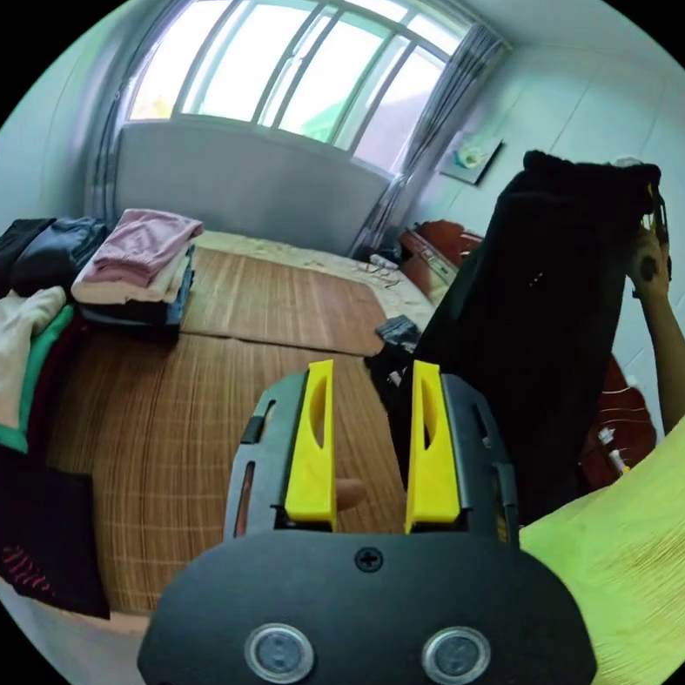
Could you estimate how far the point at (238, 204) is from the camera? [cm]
176 centimetres
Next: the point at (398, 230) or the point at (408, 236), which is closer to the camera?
The point at (408, 236)
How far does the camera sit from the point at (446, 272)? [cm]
144 centimetres
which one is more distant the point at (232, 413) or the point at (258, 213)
The point at (258, 213)
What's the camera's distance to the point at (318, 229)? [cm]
211 centimetres
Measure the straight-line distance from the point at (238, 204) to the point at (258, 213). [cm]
18 centimetres
